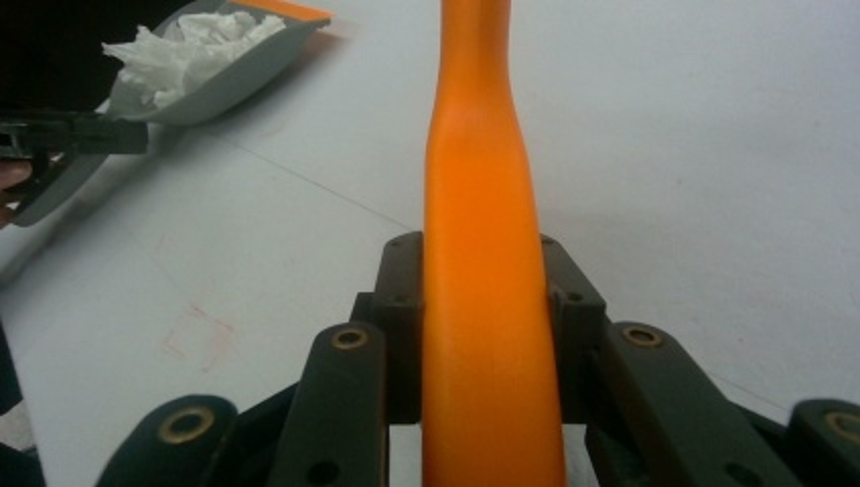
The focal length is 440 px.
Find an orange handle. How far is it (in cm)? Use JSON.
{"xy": [491, 414], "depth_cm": 6.9}
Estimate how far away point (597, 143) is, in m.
0.183
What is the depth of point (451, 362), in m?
0.074
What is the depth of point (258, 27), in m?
0.331
